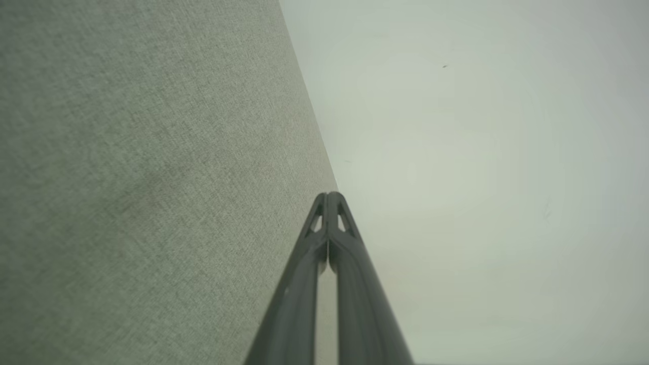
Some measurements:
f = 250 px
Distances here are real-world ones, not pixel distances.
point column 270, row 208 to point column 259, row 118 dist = 9.8cm.
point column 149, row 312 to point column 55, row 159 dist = 8.6cm.
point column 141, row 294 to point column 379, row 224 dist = 66.7cm.
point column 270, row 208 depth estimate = 25.5cm.
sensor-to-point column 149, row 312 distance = 12.9cm.
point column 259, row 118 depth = 26.5cm.
